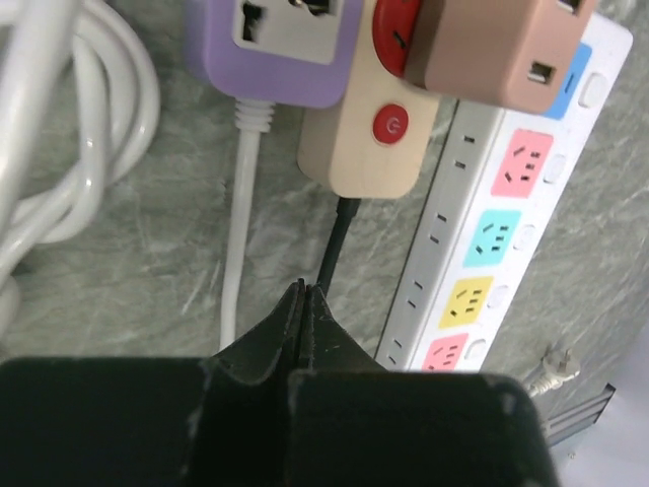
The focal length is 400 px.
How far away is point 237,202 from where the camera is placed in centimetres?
15.8

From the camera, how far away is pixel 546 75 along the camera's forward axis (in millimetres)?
116

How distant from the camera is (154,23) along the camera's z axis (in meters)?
0.127

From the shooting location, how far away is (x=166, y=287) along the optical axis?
6.76 inches

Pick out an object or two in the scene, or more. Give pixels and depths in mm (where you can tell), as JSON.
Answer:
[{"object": "beige socket strip", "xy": [371, 142], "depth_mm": 153}, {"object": "black cable", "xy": [335, 244]}, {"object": "purple socket", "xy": [284, 41], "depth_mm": 119}]

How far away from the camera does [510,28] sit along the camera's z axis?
0.105 meters

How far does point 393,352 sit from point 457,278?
6.3cm

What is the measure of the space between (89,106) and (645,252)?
0.515m

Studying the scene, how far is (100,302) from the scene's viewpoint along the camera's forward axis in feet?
0.527

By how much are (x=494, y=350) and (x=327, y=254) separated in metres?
0.238

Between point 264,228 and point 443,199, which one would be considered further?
point 443,199

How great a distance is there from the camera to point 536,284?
33.2 centimetres

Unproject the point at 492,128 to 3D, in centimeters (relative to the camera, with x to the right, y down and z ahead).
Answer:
(7.9, -5.5, 18.4)

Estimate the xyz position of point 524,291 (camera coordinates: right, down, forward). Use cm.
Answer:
(16.7, 3.8, 32.7)

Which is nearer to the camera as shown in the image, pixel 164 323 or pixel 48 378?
pixel 48 378

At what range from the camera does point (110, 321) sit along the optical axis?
0.166 meters

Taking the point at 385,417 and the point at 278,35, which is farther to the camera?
the point at 278,35

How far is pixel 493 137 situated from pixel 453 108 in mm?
29
